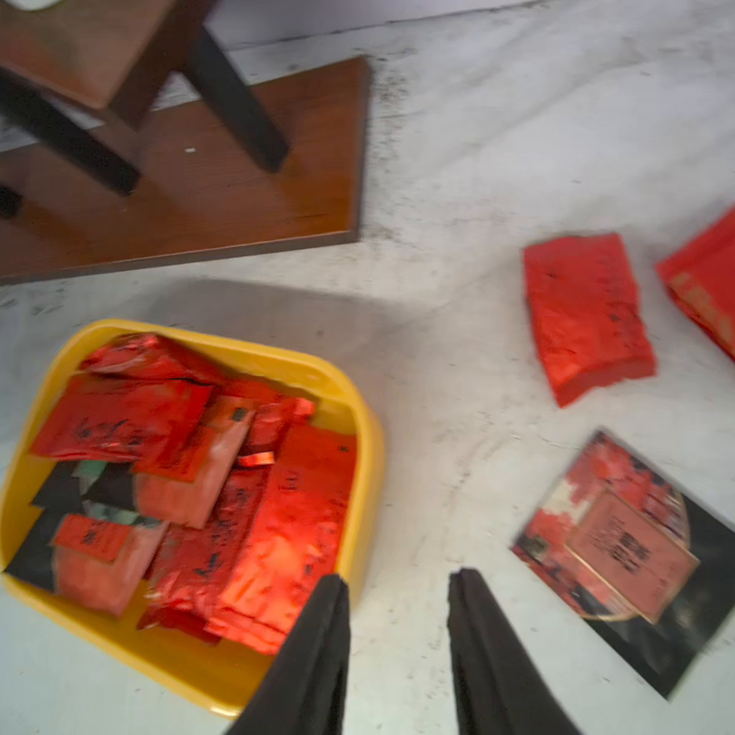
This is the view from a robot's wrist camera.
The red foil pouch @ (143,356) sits 25.4 centimetres from the camera.
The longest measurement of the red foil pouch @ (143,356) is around 8.3 centimetres.
